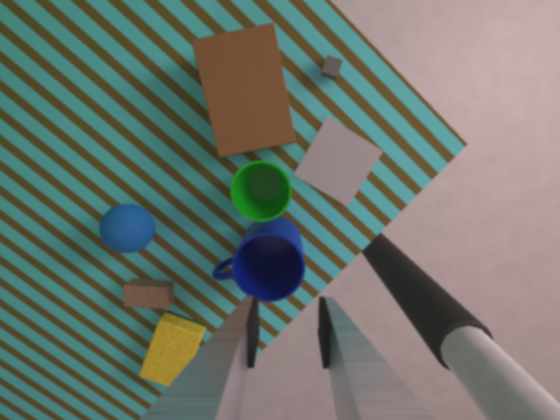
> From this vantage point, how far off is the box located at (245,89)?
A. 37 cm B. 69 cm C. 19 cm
A
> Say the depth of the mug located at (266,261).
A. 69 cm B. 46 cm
B
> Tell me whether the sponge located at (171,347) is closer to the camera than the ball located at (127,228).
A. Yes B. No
B
